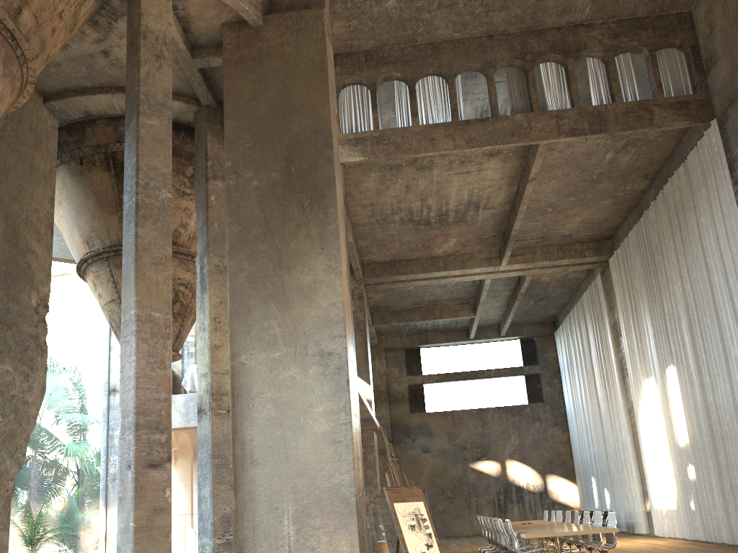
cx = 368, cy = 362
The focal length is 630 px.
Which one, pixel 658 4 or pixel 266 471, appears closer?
pixel 266 471

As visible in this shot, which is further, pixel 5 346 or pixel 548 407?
pixel 548 407

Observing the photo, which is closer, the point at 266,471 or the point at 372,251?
the point at 266,471

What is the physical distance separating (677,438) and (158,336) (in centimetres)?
1486

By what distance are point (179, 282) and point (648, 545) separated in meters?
13.6

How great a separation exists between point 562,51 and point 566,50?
3.8 inches

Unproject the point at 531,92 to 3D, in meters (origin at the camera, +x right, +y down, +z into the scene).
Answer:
(3.55, -5.89, 13.82)

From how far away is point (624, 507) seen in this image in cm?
2100

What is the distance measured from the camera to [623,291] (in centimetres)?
1929

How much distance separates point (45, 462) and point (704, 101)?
4676 centimetres

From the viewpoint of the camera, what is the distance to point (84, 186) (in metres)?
8.11

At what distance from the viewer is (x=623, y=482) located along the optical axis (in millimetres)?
20838

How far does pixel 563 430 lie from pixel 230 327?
25.0m

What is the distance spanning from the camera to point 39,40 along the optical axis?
16.1 feet

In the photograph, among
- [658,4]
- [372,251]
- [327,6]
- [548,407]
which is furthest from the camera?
[548,407]

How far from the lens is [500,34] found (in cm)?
1420

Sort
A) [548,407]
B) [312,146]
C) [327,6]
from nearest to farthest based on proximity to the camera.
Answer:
[312,146], [327,6], [548,407]

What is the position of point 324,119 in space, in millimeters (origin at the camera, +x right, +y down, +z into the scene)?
(-441, -2418, 6299)

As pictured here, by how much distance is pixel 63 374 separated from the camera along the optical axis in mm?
45438

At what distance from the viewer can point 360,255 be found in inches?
800

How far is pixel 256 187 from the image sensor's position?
6.19 meters

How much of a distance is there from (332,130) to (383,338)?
77.7ft

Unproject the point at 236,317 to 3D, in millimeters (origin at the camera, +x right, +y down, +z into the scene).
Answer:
(-1233, -419, 5905)
